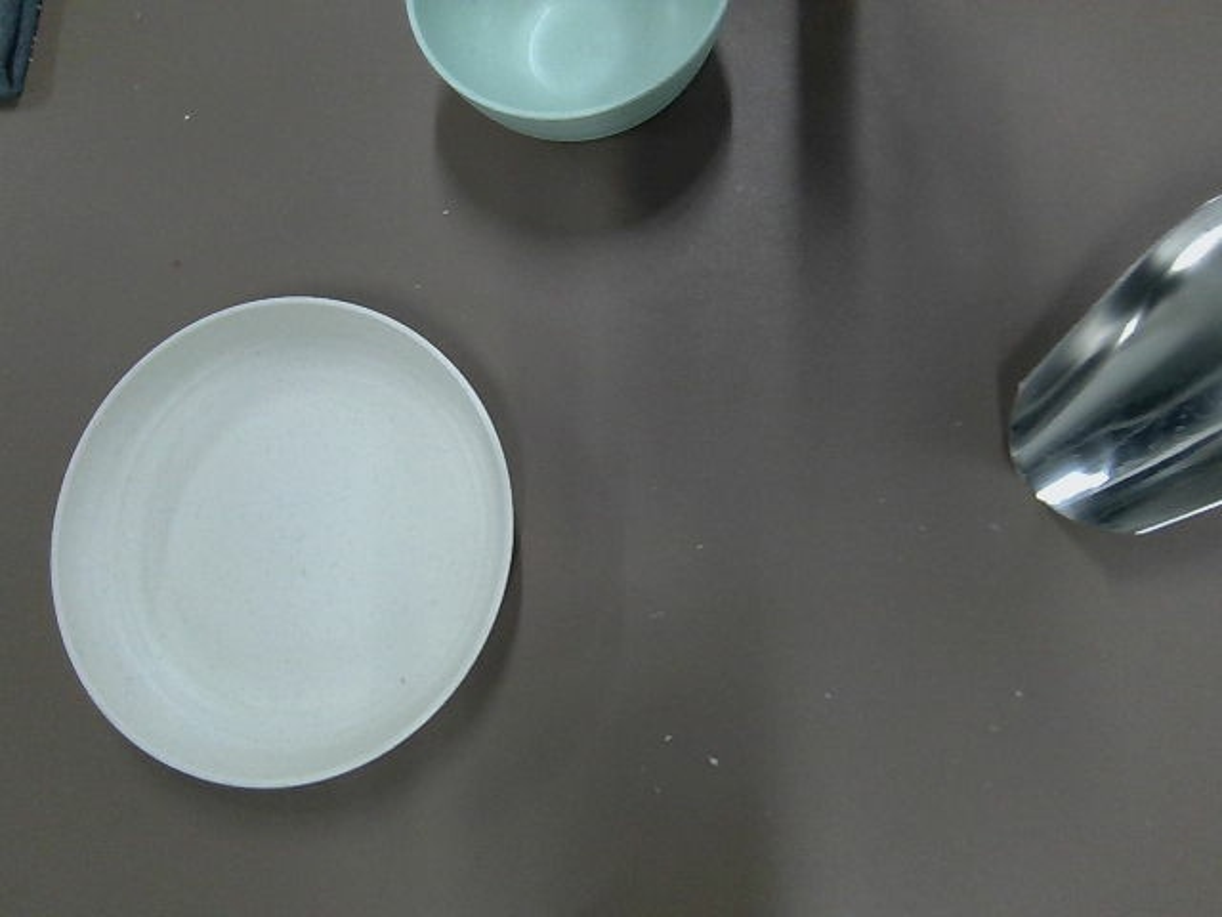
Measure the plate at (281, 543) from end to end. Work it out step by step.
Actual span ≈ 20.1 cm
Opposite edges: (170, 765), (392, 319)
Apparent span = √((392 - 170)² + (765 - 319)²) = 498 px
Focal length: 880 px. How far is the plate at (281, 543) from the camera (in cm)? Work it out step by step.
Depth = focal length × actual span / apparent span = 880 × 20.1 / 498 = 35.5 cm
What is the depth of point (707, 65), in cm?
39.5
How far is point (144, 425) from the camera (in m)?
0.389
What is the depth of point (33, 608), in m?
0.401
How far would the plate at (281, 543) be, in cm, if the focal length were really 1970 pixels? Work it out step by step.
Depth = focal length × actual span / apparent span = 1970 × 20.1 / 498 = 79.5 cm
